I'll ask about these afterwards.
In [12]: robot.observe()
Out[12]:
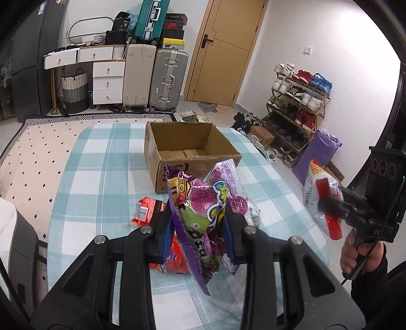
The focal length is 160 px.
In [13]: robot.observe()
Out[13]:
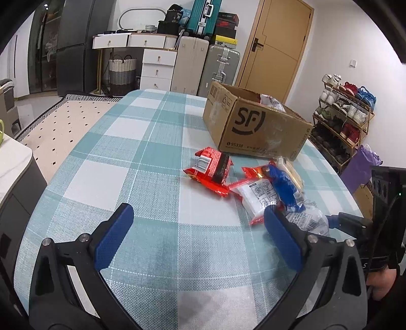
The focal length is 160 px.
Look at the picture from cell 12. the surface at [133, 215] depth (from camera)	355 millimeters
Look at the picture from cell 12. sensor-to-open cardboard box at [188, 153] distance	621 millimeters
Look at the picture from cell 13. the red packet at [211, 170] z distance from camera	246 millimeters
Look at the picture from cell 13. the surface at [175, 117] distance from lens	433 millimeters
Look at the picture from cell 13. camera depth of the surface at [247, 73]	2277 millimeters
